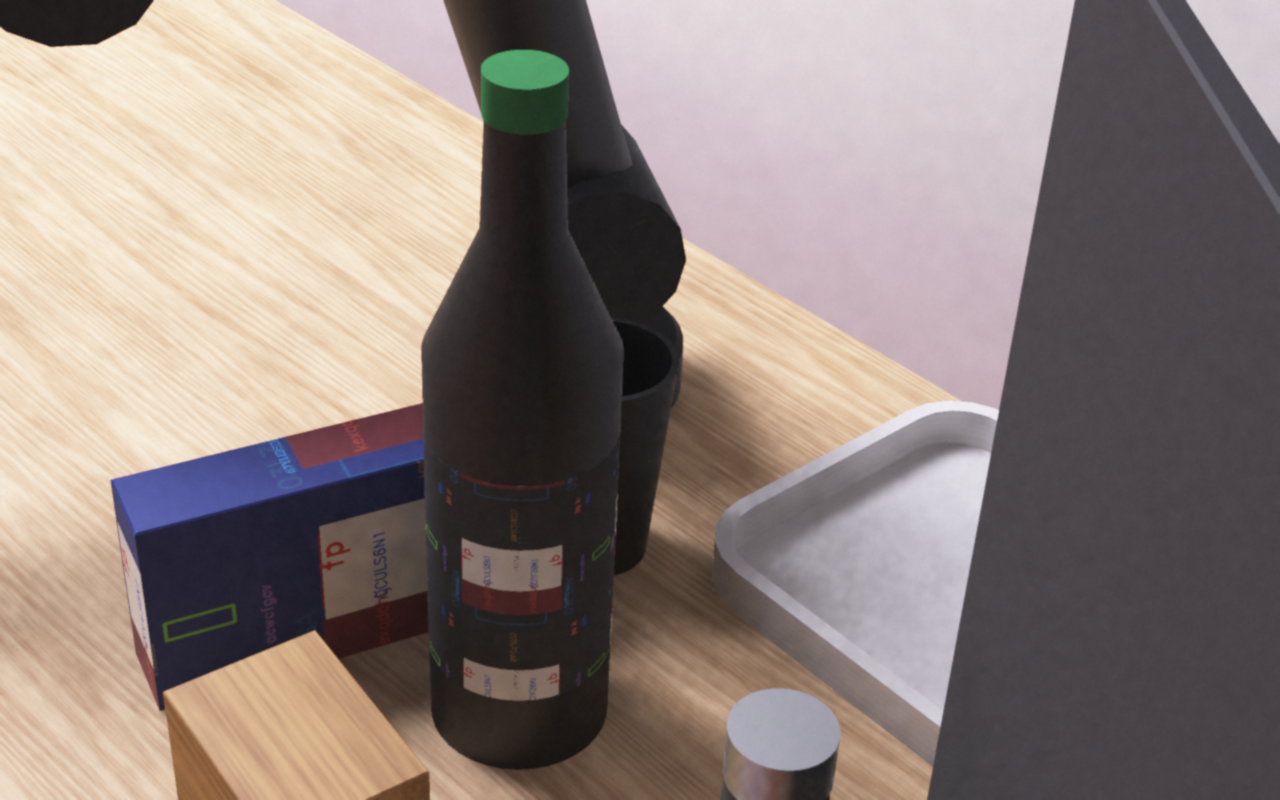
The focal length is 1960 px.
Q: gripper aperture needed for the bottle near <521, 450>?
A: 74 mm
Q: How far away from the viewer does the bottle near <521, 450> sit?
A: 715 mm
